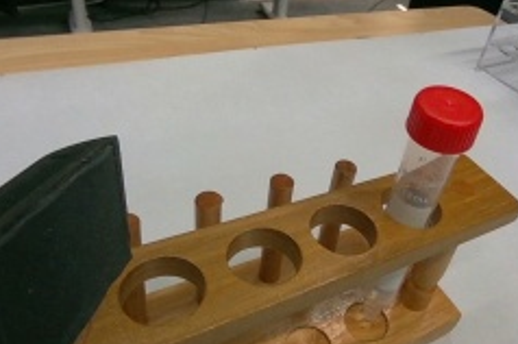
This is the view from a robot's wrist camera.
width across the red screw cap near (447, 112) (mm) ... 20
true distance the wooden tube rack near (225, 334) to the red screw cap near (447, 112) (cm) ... 8.8
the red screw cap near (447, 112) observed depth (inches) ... 5.4
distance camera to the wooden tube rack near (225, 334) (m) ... 0.127
